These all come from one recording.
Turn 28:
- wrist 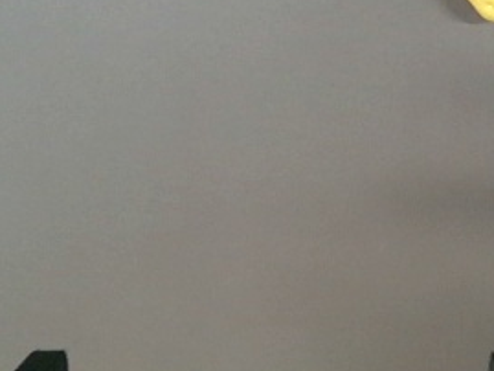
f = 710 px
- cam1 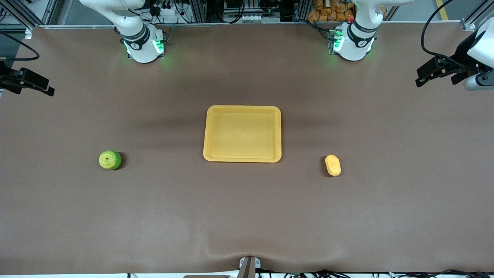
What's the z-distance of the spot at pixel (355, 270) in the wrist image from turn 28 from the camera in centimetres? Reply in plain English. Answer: About 61.8 centimeters from the camera.
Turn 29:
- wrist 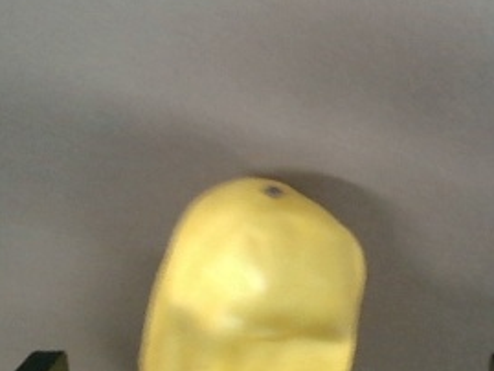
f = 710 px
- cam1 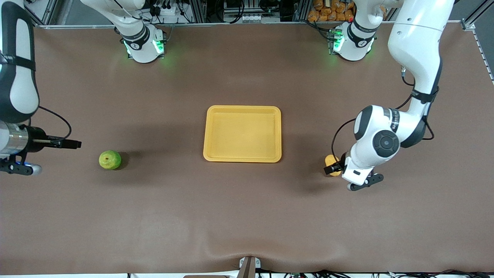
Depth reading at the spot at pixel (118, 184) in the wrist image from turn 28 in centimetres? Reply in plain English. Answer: Somewhere near 63.0 centimeters.
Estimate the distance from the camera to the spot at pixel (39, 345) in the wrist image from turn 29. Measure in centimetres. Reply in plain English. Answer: Approximately 20.3 centimeters.
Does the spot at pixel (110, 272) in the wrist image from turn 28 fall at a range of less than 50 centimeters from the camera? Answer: no
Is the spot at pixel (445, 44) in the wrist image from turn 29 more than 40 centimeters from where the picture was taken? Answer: no
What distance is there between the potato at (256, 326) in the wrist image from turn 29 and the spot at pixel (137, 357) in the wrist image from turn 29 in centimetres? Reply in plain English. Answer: The distance is about 5.8 centimeters.
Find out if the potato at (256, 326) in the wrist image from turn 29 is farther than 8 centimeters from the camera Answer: yes
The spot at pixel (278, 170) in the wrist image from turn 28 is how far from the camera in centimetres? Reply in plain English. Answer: Its depth is about 60.5 centimeters.
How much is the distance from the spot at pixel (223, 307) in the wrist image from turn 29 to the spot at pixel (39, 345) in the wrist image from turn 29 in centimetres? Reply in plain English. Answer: The distance is about 7.0 centimeters.
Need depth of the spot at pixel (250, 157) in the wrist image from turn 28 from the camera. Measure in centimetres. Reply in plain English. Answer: I'd estimate 60.5 centimeters.
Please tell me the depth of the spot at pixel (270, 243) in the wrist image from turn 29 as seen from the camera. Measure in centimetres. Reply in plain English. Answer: Close to 15.8 centimeters.
